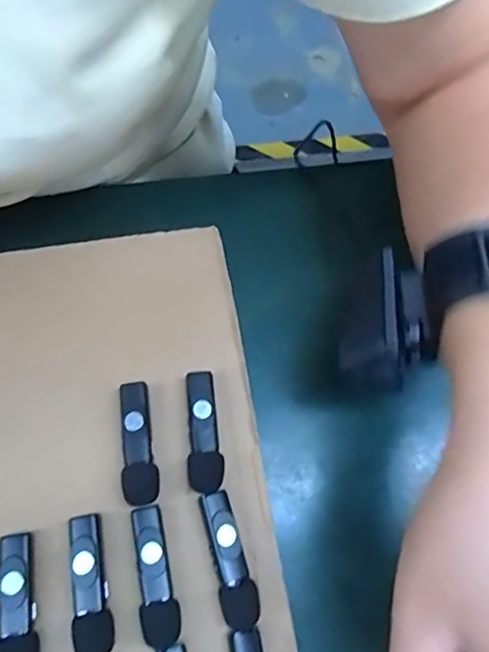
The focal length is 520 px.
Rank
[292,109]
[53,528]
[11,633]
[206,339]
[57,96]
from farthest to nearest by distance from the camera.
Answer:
1. [292,109]
2. [206,339]
3. [53,528]
4. [11,633]
5. [57,96]

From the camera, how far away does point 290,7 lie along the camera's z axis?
4.176ft

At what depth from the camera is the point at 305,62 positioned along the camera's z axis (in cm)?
132.5

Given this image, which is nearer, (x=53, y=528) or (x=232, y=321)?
(x=53, y=528)

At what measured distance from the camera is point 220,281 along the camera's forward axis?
32.6cm

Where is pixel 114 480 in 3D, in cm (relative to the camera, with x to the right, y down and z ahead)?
(-7.1, 8.5, 28.5)

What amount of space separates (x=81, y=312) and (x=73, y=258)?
36 mm

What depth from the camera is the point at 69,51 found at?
0.204 m

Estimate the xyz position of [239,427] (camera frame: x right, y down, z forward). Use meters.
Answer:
(-0.003, 0.059, 0.298)

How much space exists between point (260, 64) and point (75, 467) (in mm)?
1308

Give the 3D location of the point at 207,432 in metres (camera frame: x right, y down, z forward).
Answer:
(-0.020, 0.058, 0.281)

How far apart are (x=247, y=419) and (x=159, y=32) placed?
199mm

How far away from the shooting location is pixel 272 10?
50.81 inches

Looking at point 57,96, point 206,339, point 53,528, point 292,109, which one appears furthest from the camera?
point 292,109

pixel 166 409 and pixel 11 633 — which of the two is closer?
pixel 11 633

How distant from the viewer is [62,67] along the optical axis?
0.208 meters

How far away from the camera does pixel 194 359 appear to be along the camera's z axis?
31.1cm

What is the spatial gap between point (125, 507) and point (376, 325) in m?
0.165

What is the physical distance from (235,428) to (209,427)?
21mm

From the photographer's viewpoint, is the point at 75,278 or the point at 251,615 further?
the point at 75,278

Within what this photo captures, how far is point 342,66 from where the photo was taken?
1.299m

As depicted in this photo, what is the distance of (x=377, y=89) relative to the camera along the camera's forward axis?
284 millimetres

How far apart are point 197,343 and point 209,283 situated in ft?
0.131
